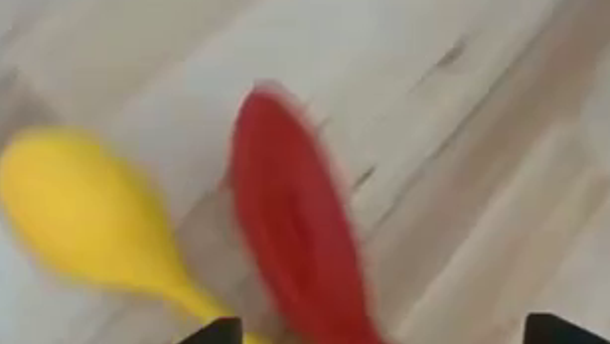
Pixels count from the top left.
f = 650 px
What's the camera-distance offset of the spot at (469,142) beyond the spot at (171,24)? Use inches. Return JSON.

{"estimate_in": 1.5}

If you stretched a string from the spot at (342,170) straight to the spot at (305,217), how long would it be? Use inches. Return JSON.

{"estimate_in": 1.9}

how far away is the spot at (305,217) from the camera in this shot
Use inches. Return JSON.

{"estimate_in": 8.3}

